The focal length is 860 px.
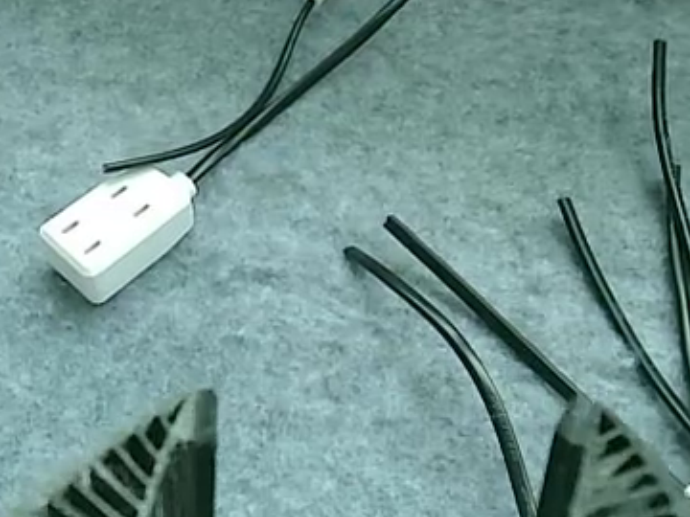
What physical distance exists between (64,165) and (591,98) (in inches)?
8.18

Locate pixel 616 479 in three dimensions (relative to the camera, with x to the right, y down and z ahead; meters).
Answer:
(0.032, 0.026, 0.106)

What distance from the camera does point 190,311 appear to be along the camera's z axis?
29.6 centimetres

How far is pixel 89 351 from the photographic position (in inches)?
11.34

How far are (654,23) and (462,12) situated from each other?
0.256 ft

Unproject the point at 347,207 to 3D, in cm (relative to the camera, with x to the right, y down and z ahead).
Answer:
(0.1, -1.9, 32.0)

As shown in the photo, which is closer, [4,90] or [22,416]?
[22,416]

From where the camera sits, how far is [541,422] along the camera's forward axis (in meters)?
0.28

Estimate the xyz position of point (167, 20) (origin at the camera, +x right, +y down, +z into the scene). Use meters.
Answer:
(-0.077, -0.104, 0.372)

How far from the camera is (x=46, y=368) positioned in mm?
285

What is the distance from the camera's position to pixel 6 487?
0.26 metres

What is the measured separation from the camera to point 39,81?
353 millimetres

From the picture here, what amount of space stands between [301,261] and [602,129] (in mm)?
128

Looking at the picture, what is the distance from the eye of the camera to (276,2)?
1.238ft

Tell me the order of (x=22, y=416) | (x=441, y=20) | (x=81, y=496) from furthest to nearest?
(x=441, y=20)
(x=22, y=416)
(x=81, y=496)

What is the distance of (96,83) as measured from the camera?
35.2 cm

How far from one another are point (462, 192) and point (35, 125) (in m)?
0.17

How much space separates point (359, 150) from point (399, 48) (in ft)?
0.19

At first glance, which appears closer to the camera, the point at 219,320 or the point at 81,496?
the point at 81,496

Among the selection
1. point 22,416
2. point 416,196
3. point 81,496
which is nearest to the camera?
point 81,496

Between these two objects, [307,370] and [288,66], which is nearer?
[307,370]

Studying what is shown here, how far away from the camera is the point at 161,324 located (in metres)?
0.29

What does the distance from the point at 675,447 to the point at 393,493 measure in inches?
3.45
